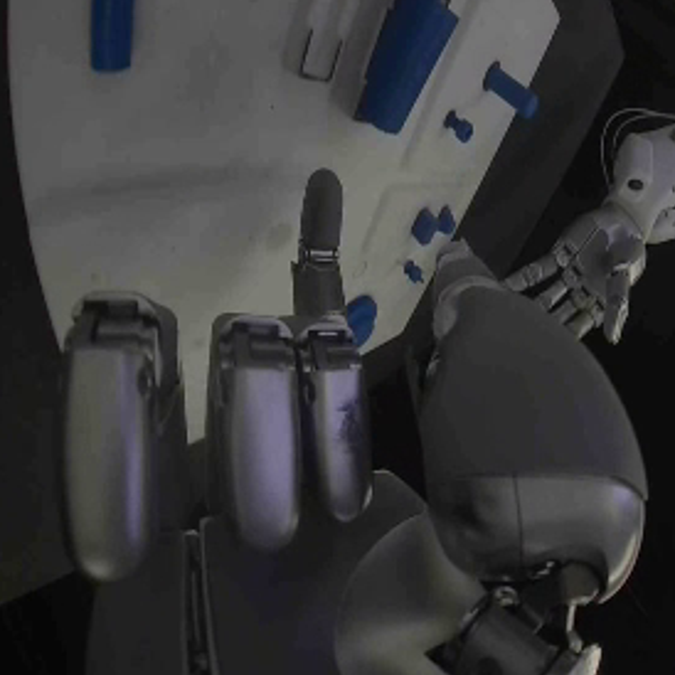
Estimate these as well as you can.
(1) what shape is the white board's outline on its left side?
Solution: its left edge is gently curved.
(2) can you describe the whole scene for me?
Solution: a metallic grey robot hand is close to the camera, over a pale board with several blue pieces on it. another robot hand, lighter in colour, is visible off to the right. the surroundings are dark and the lighting is dim.
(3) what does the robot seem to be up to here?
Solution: maybe handling parts on a board
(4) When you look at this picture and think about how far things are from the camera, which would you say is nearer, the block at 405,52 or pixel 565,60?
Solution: It looks like the block at 405,52 is nearer.
